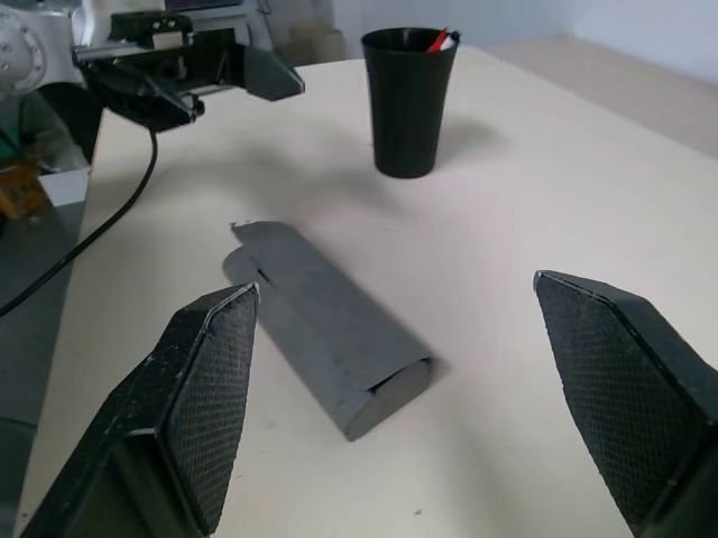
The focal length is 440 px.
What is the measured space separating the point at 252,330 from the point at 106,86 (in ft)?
0.703

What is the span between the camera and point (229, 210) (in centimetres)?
37.0

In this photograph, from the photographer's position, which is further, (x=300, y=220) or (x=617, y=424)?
(x=300, y=220)

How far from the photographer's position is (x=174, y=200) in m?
0.384

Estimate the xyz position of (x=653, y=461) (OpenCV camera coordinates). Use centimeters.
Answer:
(4.3, 2.8, 6.3)

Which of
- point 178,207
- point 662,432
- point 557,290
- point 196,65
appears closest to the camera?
point 662,432

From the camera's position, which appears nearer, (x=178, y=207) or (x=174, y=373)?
(x=174, y=373)

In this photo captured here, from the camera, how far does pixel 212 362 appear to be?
0.071m

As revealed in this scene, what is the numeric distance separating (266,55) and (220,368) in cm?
24.7

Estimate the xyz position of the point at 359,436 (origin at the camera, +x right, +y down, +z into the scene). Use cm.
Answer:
(0.2, 8.2, 21.4)

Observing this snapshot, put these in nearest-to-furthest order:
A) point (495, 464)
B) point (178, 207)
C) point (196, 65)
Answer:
point (495, 464) → point (196, 65) → point (178, 207)

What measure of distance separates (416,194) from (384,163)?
45mm

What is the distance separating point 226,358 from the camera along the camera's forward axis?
78 millimetres

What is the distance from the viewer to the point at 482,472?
19.8 centimetres

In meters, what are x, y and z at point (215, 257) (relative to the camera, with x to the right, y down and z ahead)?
(-0.102, -0.008, 0.326)

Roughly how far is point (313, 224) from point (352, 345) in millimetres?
148

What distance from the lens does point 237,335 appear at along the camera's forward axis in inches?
3.36

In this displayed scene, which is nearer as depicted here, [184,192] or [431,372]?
[431,372]

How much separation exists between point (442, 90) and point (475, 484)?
11.68 inches

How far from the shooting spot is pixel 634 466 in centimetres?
6.7

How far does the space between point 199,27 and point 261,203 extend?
0.140 metres

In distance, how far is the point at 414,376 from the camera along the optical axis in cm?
22.2

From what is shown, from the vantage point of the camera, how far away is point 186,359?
0.065m
